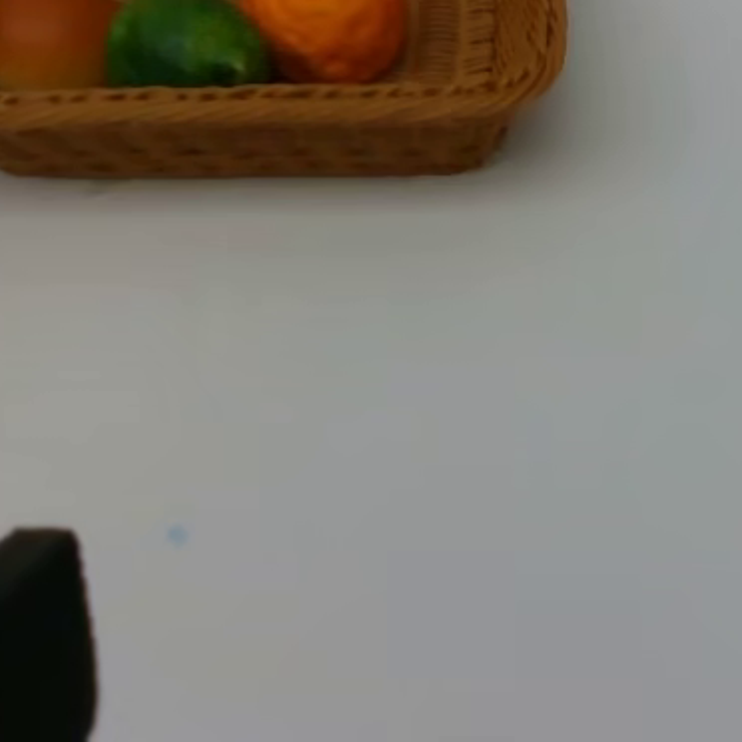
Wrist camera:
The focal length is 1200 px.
**In the approach direction, what's the distance between the fingertips and the tan basket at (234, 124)?**
0.381 meters

**Does the end effector need a leftward or rightward shift to align with the tan basket?**
left

